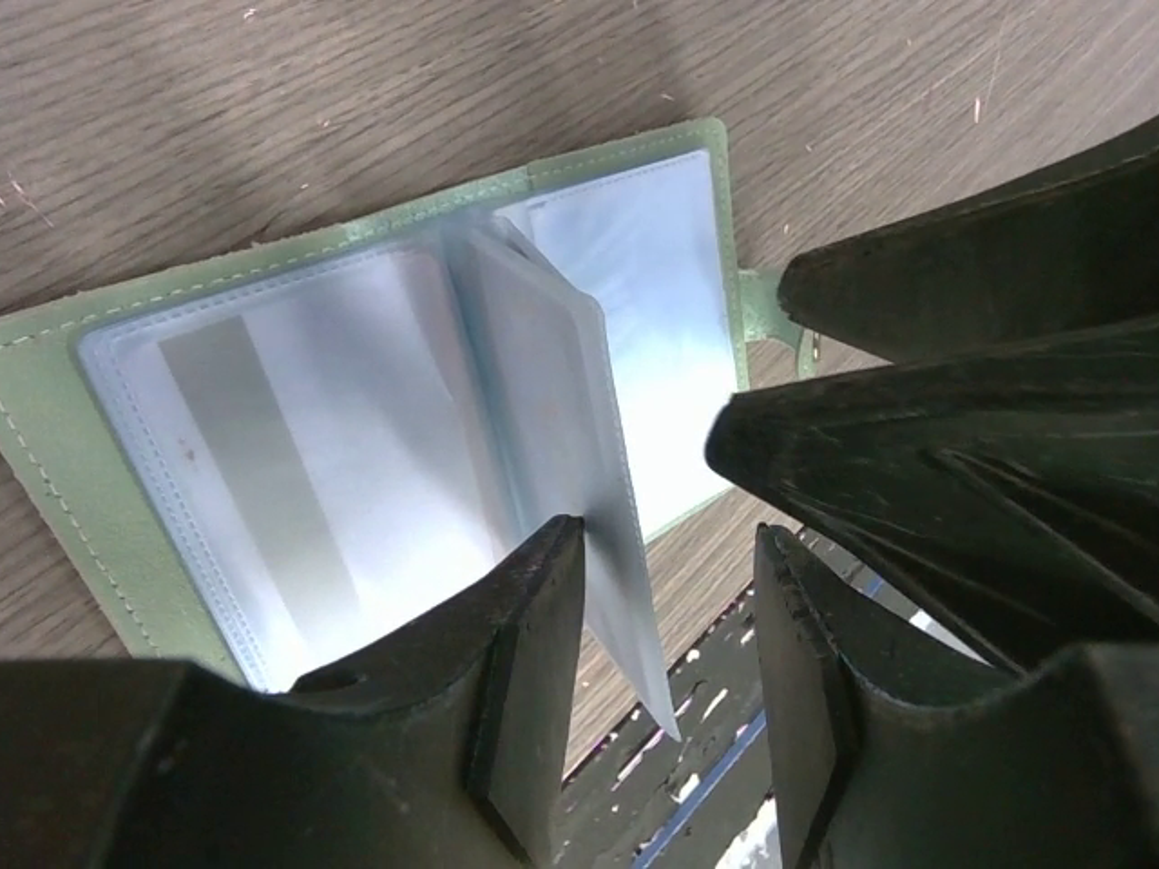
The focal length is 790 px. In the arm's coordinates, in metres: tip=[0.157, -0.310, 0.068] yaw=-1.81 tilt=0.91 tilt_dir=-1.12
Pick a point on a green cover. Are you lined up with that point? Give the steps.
Green cover: pixel (15, 370)
Going straight down, the gripper lands at: (542, 475)
Offset right in the picture ≈ -0.084 m
Offset up in the picture ≈ 0.037 m
Picture right, in the arm's axes = (cos(yaw), sin(yaw)) = (cos(-1.81), sin(-1.81)) = (-0.237, -0.972)
Picture up, in the arm's axes = (-sin(yaw), cos(yaw)) = (0.972, -0.237)
Move = offset right × picture right + offset up × picture up = -0.084 × (-0.237, -0.972) + 0.037 × (0.972, -0.237) = (0.056, 0.073) m
Target = tip + move = (0.157, -0.310) + (0.056, 0.073) = (0.213, -0.237) m
Distance to move = √(0.056² + 0.073²) = 0.092 m
Lined up (within 0.02 m)? 0.092 ≥ 0.02, so no
